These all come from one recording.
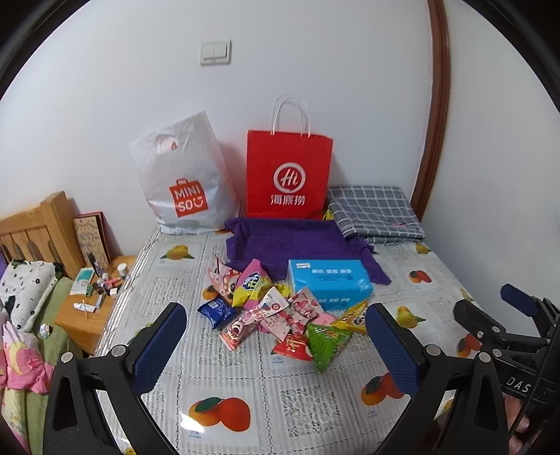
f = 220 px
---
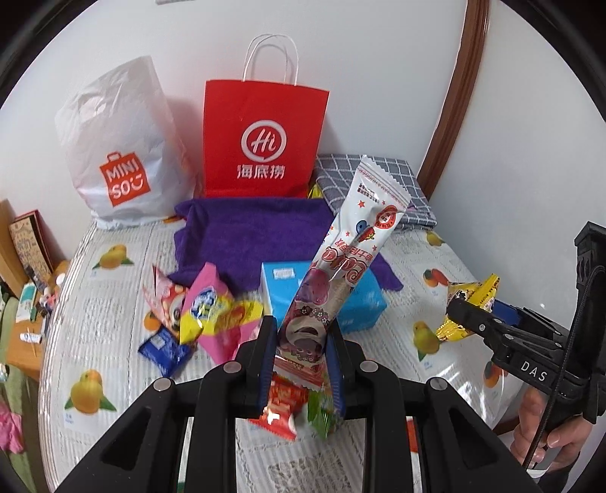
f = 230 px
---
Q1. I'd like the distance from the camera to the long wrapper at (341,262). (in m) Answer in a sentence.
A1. The camera is separated from the long wrapper at (341,262) by 0.103m.

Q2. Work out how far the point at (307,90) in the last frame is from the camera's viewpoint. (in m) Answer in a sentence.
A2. The point at (307,90) in the last frame lies at roughly 0.335m from the camera.

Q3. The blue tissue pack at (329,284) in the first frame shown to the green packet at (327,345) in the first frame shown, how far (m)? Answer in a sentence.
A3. The blue tissue pack at (329,284) in the first frame shown and the green packet at (327,345) in the first frame shown sit about 0.128m from each other.

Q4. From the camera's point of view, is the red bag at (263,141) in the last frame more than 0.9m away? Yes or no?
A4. No

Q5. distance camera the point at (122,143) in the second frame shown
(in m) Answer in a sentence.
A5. Looking through the camera, the point at (122,143) in the second frame shown is about 0.257m away.

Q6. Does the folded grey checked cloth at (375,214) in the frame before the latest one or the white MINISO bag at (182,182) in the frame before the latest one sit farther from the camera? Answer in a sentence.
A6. Comparing the folded grey checked cloth at (375,214) in the frame before the latest one with the white MINISO bag at (182,182) in the frame before the latest one, the object at greater depth is the folded grey checked cloth.

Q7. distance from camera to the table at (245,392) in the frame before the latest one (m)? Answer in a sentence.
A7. From the lens, the table at (245,392) in the frame before the latest one is about 0.248m away.

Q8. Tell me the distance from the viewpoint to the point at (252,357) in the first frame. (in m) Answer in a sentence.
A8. The scene depth at the point at (252,357) in the first frame is 0.296m.

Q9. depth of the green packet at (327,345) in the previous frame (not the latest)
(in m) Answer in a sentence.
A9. The distance from the camera to the green packet at (327,345) in the previous frame (not the latest) comes out to 0.260m.

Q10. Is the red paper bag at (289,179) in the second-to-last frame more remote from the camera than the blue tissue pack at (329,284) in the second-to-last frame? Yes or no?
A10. Yes

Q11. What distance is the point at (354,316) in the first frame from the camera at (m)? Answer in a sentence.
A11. The range from the camera to the point at (354,316) in the first frame is 0.316m.

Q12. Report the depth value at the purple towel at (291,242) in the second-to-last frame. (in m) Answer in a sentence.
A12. Relative to the camera, the purple towel at (291,242) in the second-to-last frame sits at a depth of 0.572m.

